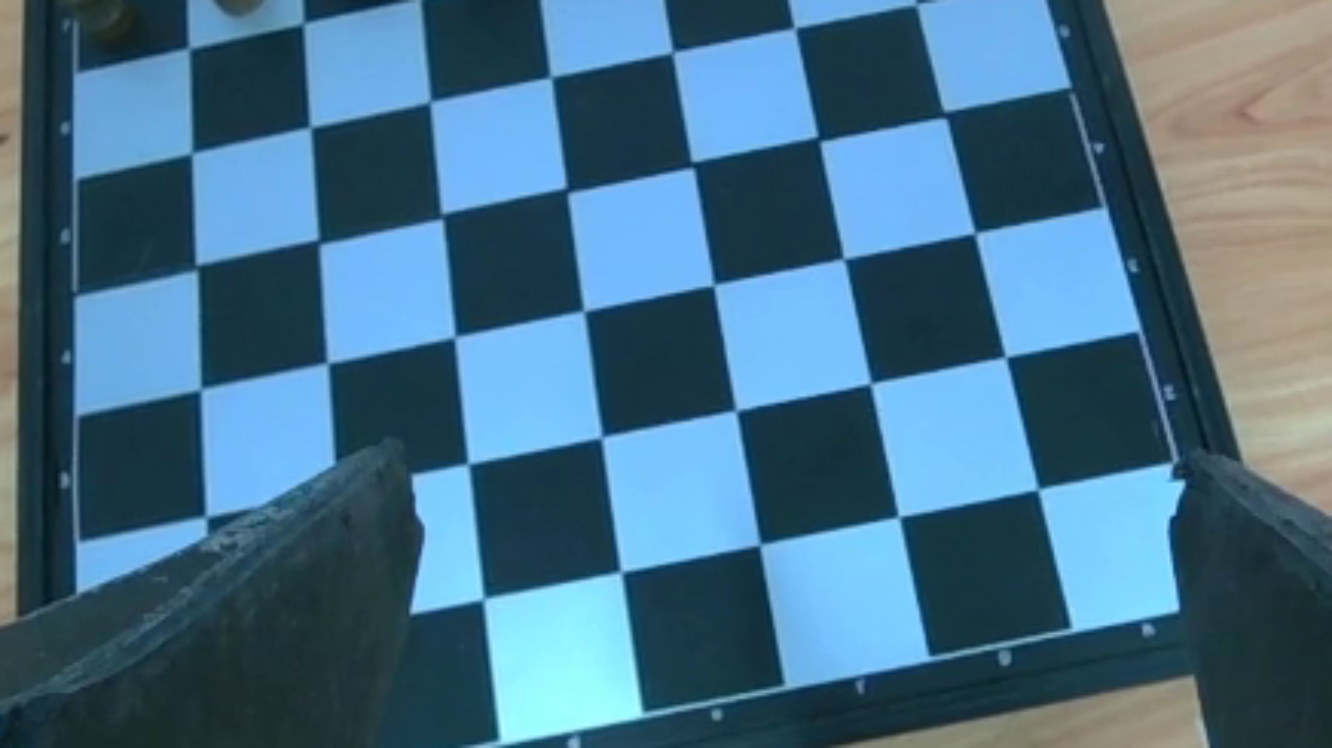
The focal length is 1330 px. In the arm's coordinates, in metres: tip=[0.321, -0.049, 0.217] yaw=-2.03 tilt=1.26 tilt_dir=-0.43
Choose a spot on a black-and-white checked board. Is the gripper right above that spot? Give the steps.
Black-and-white checked board: at (652, 215)
Spot straight below the gripper: (877, 672)
Error right in the picture ≈ -0.059 m
Error up in the picture ≈ 0.122 m
Picture right, in the arm's axes = (cos(yaw), sin(yaw)) = (cos(-2.03), sin(-2.03)) = (-0.443, -0.896)
Picture up, in the arm's axes = (-sin(yaw), cos(yaw)) = (0.896, -0.443)
Move = error right × picture right + error up × picture up = -0.059 × (-0.443, -0.896) + 0.122 × (0.896, -0.443) = (0.135, -0.001) m
New position = tip + move = (0.321, -0.049) + (0.135, -0.001) = (0.456, -0.050) m
Distance to move = √(0.135² + (-0.001)²) = 0.135 m
Lined up (within 0.02 m)? 0.135 ≥ 0.02, so no
